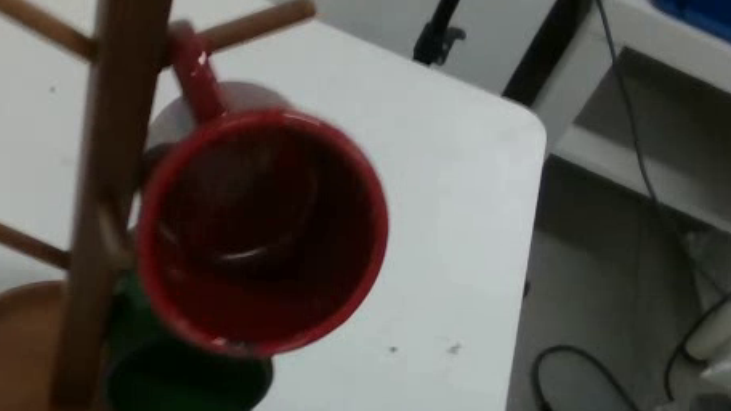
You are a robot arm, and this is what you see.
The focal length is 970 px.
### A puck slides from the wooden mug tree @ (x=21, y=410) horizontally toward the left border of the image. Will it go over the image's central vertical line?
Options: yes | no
no

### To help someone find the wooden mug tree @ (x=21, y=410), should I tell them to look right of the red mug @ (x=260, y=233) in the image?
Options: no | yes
no

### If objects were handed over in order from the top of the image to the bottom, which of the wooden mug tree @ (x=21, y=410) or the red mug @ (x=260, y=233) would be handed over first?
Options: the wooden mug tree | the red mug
the red mug

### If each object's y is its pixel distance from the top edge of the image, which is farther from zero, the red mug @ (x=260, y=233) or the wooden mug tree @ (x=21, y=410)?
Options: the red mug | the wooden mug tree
the wooden mug tree

